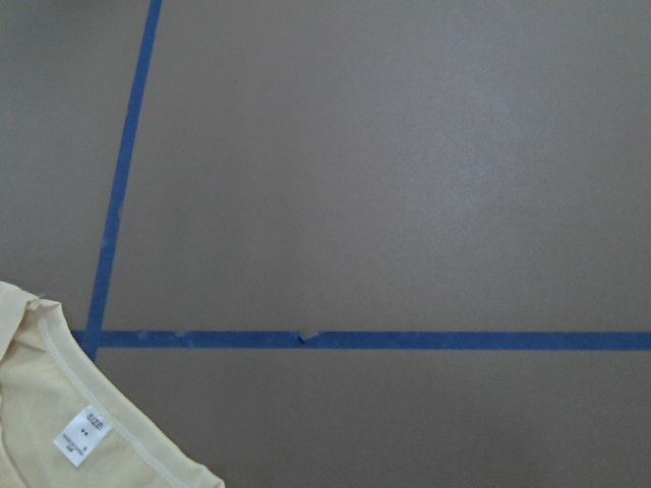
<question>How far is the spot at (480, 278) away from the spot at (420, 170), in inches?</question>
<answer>About 3.1 in</answer>
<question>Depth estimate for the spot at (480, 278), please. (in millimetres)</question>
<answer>About 274 mm</answer>
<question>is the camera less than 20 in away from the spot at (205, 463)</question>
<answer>Yes</answer>
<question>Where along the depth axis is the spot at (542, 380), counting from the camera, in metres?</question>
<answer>About 0.250 m</answer>
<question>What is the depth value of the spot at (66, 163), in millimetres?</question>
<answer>About 331 mm</answer>
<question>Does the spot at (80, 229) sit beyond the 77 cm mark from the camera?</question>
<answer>No</answer>
